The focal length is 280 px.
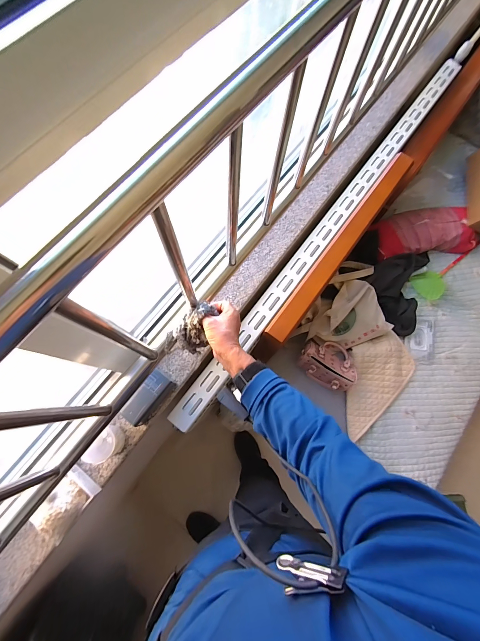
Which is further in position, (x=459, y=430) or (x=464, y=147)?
(x=464, y=147)

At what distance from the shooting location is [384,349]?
1026mm

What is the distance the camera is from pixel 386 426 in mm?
1021

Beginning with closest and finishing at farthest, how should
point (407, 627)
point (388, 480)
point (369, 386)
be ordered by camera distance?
point (407, 627) → point (388, 480) → point (369, 386)

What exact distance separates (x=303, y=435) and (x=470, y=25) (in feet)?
6.528

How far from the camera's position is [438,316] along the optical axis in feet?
3.676

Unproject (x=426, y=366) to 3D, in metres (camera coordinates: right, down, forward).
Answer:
(0.715, 0.178, 1.073)

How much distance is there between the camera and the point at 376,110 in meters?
0.956

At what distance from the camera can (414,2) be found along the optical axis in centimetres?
59.7

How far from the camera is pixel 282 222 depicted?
0.817 metres

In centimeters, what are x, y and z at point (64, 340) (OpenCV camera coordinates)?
(-31.1, 3.5, 49.3)

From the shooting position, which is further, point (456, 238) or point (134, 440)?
point (456, 238)

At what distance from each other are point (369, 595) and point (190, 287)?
1.386ft

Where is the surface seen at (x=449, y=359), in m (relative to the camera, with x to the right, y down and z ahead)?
(0.817, 0.153, 1.089)

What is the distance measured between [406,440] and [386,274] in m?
0.615

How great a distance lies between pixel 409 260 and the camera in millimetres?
1099

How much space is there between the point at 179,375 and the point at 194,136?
54.4 cm

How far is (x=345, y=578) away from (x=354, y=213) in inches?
34.14

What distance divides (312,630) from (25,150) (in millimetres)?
400

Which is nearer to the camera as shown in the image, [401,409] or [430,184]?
[401,409]

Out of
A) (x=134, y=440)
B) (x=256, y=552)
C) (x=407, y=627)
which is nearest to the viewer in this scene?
(x=407, y=627)

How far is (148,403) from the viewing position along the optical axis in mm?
619

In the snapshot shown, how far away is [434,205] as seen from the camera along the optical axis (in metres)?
1.231
